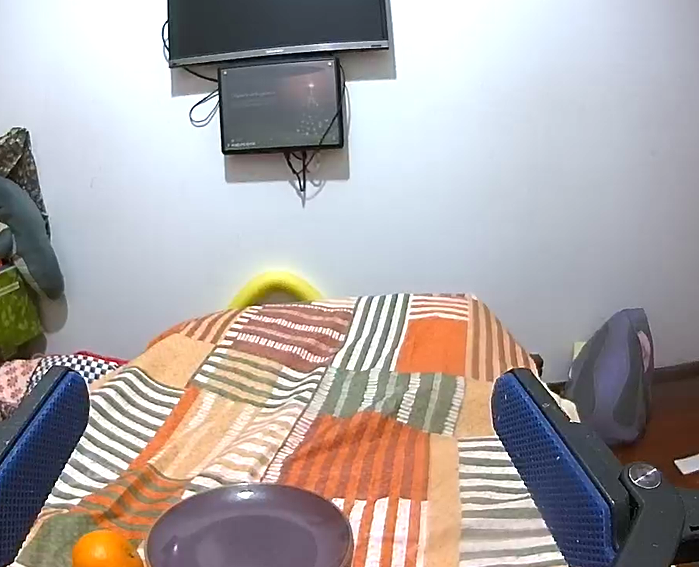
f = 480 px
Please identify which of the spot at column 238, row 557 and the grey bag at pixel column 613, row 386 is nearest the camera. The spot at column 238, row 557
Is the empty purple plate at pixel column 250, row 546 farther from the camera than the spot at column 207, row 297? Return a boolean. False
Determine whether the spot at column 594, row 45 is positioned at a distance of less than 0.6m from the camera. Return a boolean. False
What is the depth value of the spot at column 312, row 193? 1.54m
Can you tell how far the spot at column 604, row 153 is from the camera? 1.47m
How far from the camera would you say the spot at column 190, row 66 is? 1.42m
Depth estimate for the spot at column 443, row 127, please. 1.47m
